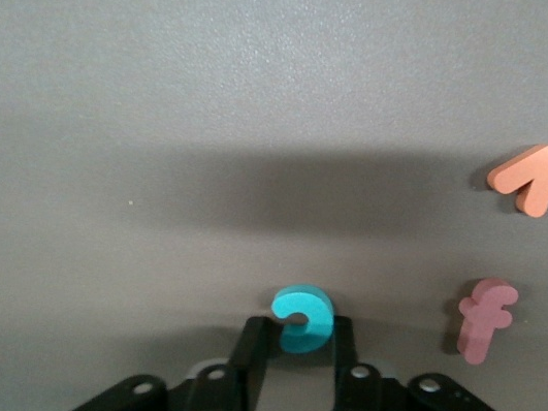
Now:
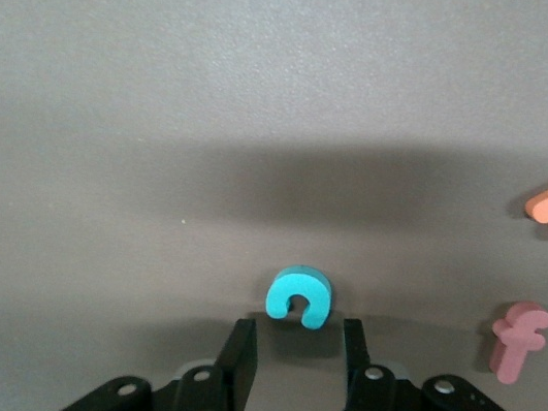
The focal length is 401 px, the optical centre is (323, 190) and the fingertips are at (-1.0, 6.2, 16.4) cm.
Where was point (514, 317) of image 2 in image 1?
[480, 294]
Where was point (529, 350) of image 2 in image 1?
[497, 328]
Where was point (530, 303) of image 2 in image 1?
[496, 279]
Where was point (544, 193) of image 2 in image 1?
[506, 163]
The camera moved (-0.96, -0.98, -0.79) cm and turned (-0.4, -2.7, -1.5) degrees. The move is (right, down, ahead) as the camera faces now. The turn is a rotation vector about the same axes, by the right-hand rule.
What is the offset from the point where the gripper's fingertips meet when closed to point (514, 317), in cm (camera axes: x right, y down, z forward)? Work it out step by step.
Match in image 1: (480, 294)
Lens distortion: small
Without the rotation = (480, 294) rotated by (0.4, 2.7, 1.5) degrees = (499, 297)
Parallax in y = 297 − 317 = -20 px
Pixels from centre = 297 − 190 = 107 px
Depth = (focal length × move down − pixels from centre × move ahead) / parallax = (401 × (-0.98) − 107 × (-0.79)) / (-20) = (-392.98 − (-84.53)) / (-20) = -308.45 / (-20) = 15.4 cm
Right of the camera = (x − centre x) × depth / focal length = (514 − 323) × 15.4 / 401 = 7.3 cm
Down from the camera = (y − centre y) × depth / focal length = (317 − 190) × 15.4 / 401 = 4.9 cm
Offset = (right, down, depth) − fingertips = (7.3, 4.9, 15.4) − (-1.0, 6.2, 16.4) = (8.3, -1.3, -1.0) cm
Is that point where the fingertips would close? no
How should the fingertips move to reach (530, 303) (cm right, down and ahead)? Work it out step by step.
Match in image 1: (496, 279)
Lens distortion: small
Without the rotation = (496, 279) rotated by (0.4, 2.7, 1.5) degrees = (516, 283)
Parallax in y = 283 − 303 = -20 px
Pixels from centre = 283 − 190 = 93 px
Depth = (focal length × move down − pixels from centre × move ahead) / parallax = (401 × (-0.98) − 93 × (-0.79)) / (-20) = (-392.98 − (-73.47)) / (-20) = -319.51 / (-20) = 16.0 cm
Right of the camera = (x − centre x) × depth / focal length = (530 − 323) × 16.0 / 401 = 8.3 cm
Down from the camera = (y − centre y) × depth / focal length = (303 − 190) × 16.0 / 401 = 4.5 cm
Offset = (right, down, depth) − fingertips = (8.3, 4.5, 16.0) − (-1.0, 6.2, 16.4) = (9.3, -1.7, -0.4) cm
Is that point where the fingertips would close? no
